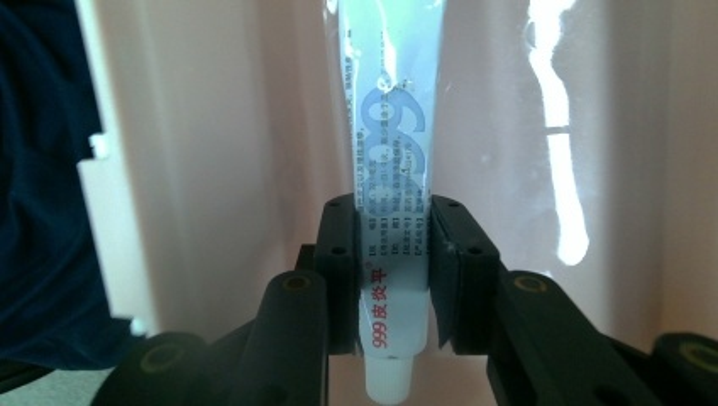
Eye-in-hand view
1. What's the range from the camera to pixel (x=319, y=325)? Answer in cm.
6.1cm
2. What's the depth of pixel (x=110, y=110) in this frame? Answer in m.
0.067m
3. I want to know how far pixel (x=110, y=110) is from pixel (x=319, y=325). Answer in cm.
5.4cm
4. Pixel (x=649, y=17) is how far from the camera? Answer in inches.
5.9in
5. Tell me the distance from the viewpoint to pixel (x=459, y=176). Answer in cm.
18.0cm
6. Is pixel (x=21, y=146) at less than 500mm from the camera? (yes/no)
Yes
